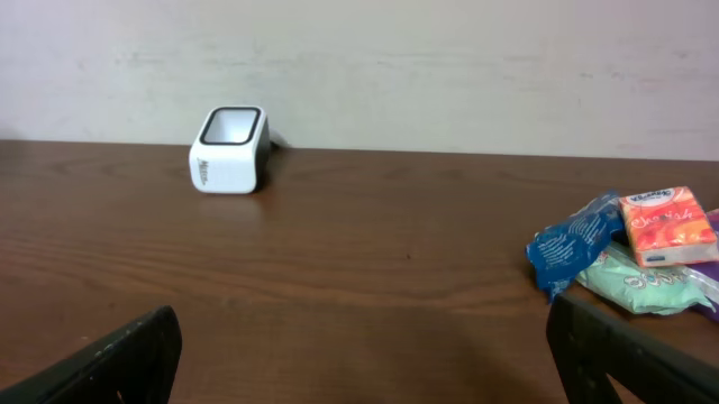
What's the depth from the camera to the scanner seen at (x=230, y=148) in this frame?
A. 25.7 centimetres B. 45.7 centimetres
B
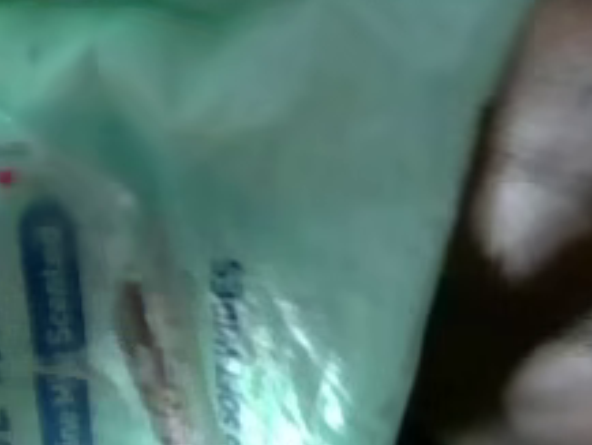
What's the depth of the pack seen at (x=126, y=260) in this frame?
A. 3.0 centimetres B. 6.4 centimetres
B
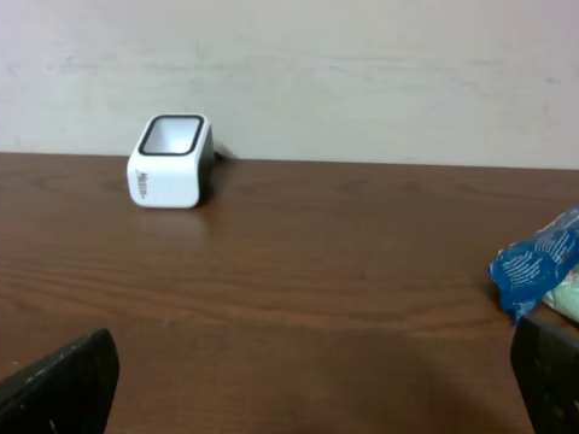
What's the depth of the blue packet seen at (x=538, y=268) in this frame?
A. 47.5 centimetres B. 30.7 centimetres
B
